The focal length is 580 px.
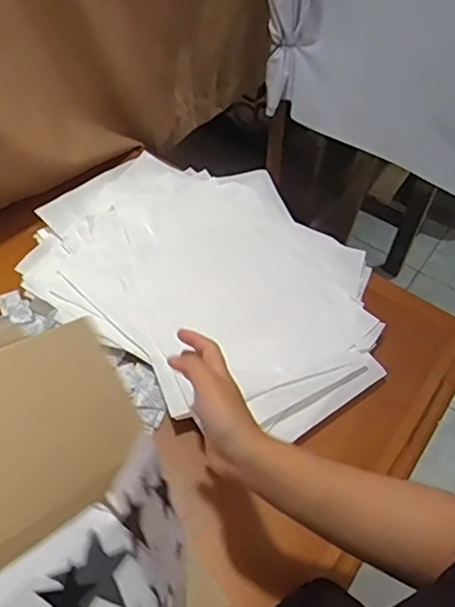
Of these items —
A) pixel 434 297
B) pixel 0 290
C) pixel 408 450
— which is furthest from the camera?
pixel 434 297

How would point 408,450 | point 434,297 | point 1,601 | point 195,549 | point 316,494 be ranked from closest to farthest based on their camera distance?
point 1,601 < point 316,494 < point 195,549 < point 408,450 < point 434,297

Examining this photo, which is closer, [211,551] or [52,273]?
[211,551]

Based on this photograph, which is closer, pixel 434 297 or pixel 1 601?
pixel 1 601

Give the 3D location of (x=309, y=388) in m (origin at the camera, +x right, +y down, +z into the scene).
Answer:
(0.096, 0.100, 0.682)

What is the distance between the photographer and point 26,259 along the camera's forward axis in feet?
2.502

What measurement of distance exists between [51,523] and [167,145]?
75.1 centimetres

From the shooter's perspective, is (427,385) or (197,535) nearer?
(197,535)

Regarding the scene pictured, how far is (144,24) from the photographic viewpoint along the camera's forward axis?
89.4 cm

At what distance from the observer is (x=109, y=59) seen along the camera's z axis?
33.90 inches

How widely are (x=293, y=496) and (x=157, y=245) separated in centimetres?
44.5

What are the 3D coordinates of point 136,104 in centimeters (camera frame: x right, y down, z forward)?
(-15.0, -32.7, 95.1)

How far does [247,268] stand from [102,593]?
46.6cm

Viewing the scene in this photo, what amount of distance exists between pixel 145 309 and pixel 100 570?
0.369 m

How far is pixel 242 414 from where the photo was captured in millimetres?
472

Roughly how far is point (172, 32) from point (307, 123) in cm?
28.5

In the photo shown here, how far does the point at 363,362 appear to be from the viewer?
711 mm

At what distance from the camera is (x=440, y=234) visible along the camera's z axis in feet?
5.929

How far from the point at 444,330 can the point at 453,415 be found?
2.669ft

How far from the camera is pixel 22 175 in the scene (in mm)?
829

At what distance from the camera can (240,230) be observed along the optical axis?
2.716 ft

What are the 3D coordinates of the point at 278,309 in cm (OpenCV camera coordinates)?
(6.5, 0.7, 74.8)

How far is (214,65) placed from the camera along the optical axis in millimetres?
1087
